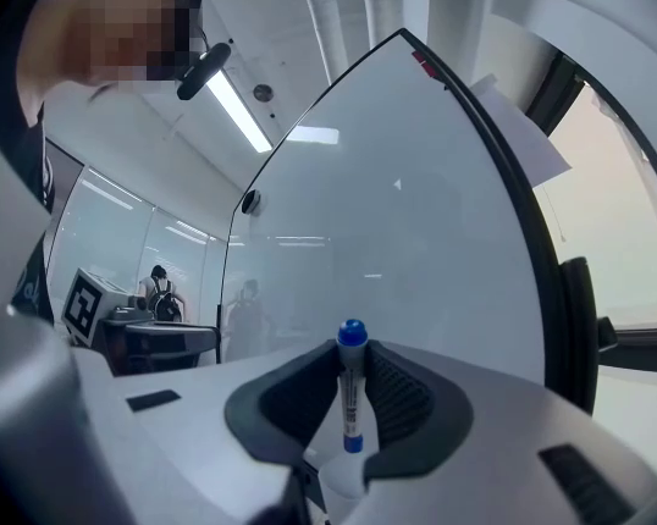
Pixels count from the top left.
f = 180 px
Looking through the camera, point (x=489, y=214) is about 120 millimeters away.
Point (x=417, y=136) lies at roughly 183 millimeters from the camera.
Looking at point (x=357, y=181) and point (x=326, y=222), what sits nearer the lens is point (x=357, y=181).
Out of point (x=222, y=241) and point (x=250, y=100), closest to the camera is point (x=250, y=100).
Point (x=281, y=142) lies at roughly 617 millimeters from the camera.
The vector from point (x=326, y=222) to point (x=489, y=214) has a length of 230 millimeters.
